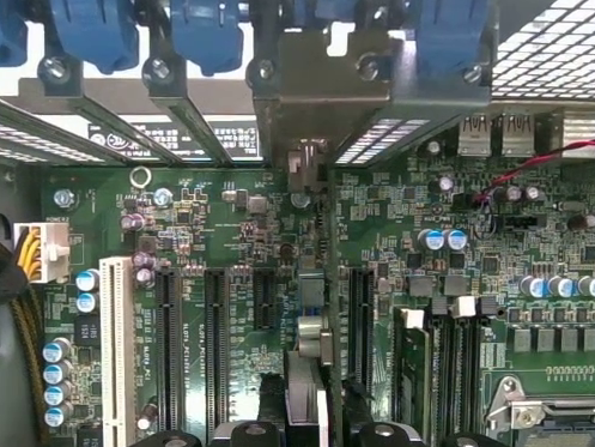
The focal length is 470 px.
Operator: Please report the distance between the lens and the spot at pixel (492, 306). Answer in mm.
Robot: 190 mm.
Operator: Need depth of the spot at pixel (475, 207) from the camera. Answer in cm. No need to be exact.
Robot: 19 cm.
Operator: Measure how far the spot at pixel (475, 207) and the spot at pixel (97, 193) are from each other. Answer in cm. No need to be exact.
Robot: 16 cm.
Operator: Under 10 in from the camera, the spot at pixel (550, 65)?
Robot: Yes.
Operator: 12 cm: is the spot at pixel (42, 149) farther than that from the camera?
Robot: Yes.
